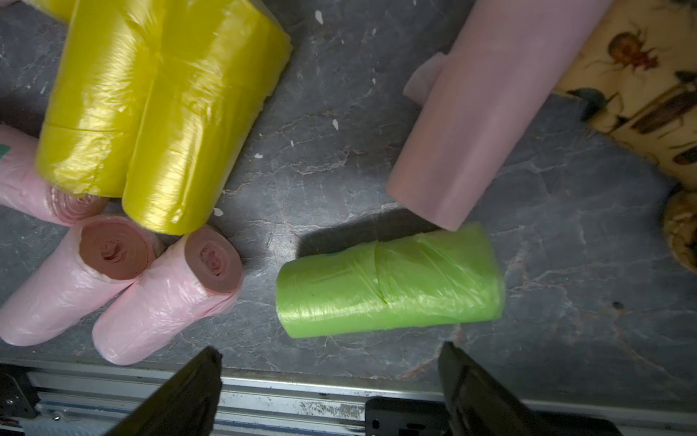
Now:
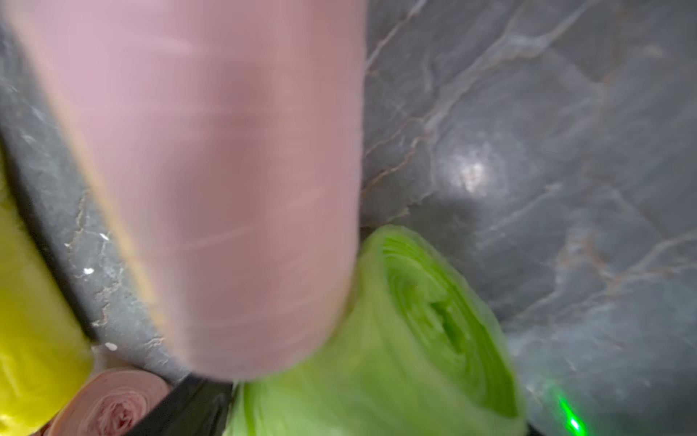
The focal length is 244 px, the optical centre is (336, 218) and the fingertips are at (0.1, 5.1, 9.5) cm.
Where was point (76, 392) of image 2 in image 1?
[195, 229]
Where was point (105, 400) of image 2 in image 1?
[207, 244]
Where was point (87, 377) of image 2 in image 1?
[205, 222]
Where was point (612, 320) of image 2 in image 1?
[519, 303]
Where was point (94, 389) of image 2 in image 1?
[202, 233]
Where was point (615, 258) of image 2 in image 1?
[530, 271]
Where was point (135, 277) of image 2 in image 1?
[288, 175]
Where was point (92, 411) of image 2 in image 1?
[201, 246]
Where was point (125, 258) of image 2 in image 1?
[293, 161]
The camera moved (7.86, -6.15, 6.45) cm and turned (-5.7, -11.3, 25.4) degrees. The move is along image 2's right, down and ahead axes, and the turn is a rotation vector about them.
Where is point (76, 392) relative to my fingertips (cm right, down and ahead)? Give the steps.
Same point in image 1: (195, 229)
Lens distortion: small
Without the rotation = (195, 229) rotated by (5.7, 11.3, -25.4) degrees = (264, 250)
Shift in x = 264 − 76 = 188 px
Pixels from centre = 264 − 336 = -72 px
Depth = (focal length × move right − pixels from centre × move ahead) ÷ shift = (244 × 7.86 − (-72) × 6.45) ÷ 188 = (1917.84 − (-464.4)) ÷ 188 = 2382.24 ÷ 188 = 12.7 cm
Right of the camera ≈ -13.5 cm
Down from the camera ≈ 8.5 cm
Offset = (right, down, depth) − fingertips = (-13.5, 8.5, 12.7) − (0.1, 5.1, 9.5) = (-13.6, 3.4, 3.2) cm
Between the fingers? no
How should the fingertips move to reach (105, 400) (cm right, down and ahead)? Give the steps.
Same point in image 1: (207, 244)
Lens distortion: small
Without the rotation = (207, 244) rotated by (5.7, 11.3, -25.4) degrees = (279, 258)
Shift in x = 279 − 105 = 174 px
Pixels from centre = 279 − 336 = -57 px
Depth = (focal length × move right − pixels from centre × move ahead) ÷ shift = (244 × 7.86 − (-57) × 6.45) ÷ 174 = (1917.84 − (-367.65)) ÷ 174 = 2285.49 ÷ 174 = 13.1 cm
Right of the camera ≈ -12.4 cm
Down from the camera ≈ 9.1 cm
Offset = (right, down, depth) − fingertips = (-12.4, 9.1, 13.1) − (0.1, 5.1, 9.5) = (-12.5, 4.0, 3.6) cm
Between the fingers? no
